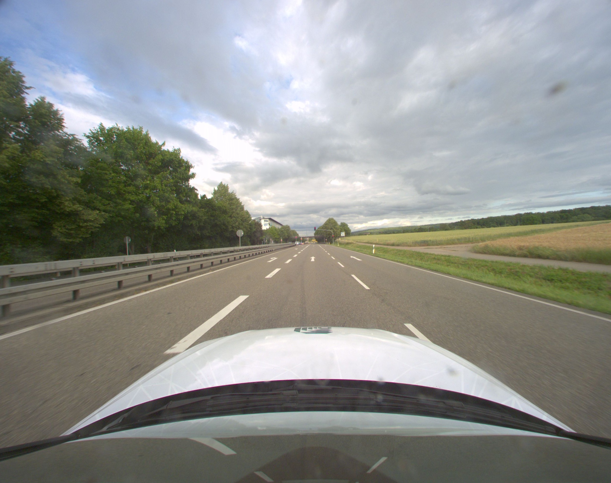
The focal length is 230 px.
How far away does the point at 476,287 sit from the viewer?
6.94m

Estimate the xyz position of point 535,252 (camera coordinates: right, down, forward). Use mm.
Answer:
(14460, 773, 14651)

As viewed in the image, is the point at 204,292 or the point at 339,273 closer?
the point at 204,292

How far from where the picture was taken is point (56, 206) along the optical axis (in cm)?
1484

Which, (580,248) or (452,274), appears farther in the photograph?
(580,248)

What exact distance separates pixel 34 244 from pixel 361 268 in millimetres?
20929

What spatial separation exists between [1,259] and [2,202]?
11.3ft

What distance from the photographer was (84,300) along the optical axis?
574 centimetres

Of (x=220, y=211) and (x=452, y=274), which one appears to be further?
(x=220, y=211)

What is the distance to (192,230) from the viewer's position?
102 ft

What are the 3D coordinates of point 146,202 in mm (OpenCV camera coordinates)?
(-15506, -3572, 21770)

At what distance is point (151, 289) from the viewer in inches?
298

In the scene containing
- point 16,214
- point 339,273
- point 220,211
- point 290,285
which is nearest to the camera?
point 290,285

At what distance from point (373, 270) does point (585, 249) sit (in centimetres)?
1186

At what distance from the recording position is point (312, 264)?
14731 millimetres

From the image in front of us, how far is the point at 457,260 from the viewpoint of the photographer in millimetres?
15827

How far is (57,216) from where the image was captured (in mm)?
15344

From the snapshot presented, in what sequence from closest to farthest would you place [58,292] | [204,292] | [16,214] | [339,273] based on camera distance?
[58,292] → [204,292] → [339,273] → [16,214]

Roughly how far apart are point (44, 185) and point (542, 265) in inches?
1087

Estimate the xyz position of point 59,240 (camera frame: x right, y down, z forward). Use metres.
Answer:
(-18.26, 0.03, 16.70)

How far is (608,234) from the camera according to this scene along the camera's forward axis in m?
19.7

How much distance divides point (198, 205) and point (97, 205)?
1505 centimetres

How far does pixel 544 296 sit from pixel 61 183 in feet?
77.9
